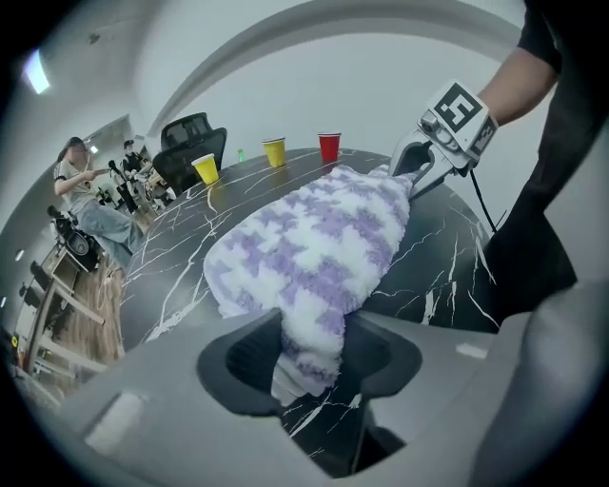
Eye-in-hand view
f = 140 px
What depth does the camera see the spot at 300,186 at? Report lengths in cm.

28.8 centimeters

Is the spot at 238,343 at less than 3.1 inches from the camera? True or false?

True

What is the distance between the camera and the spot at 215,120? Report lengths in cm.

108.4 centimeters

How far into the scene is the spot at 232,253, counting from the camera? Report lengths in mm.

154 millimeters

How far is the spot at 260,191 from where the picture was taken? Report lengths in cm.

29.2 centimeters

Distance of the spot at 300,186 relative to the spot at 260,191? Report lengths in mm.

87 millimeters

